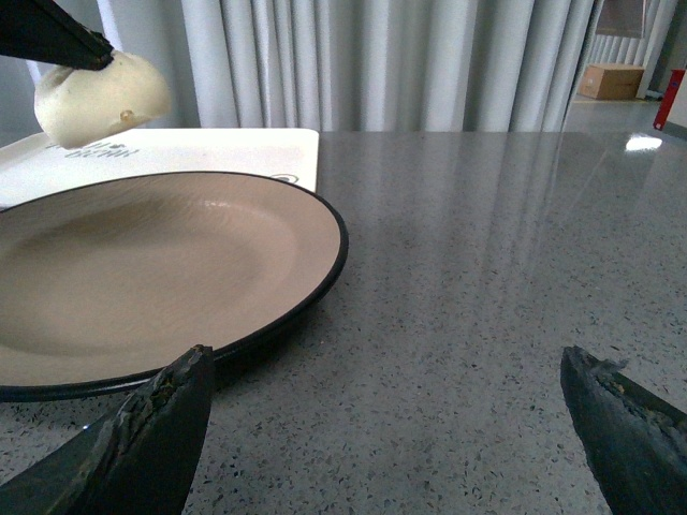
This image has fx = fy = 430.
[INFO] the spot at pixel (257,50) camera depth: 59.1 cm.
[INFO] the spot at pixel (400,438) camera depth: 18.5 cm.
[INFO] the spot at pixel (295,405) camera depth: 20.0 cm.
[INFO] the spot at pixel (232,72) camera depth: 60.8 cm.
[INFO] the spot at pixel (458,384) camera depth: 21.2 cm.
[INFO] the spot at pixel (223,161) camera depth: 50.6 cm.
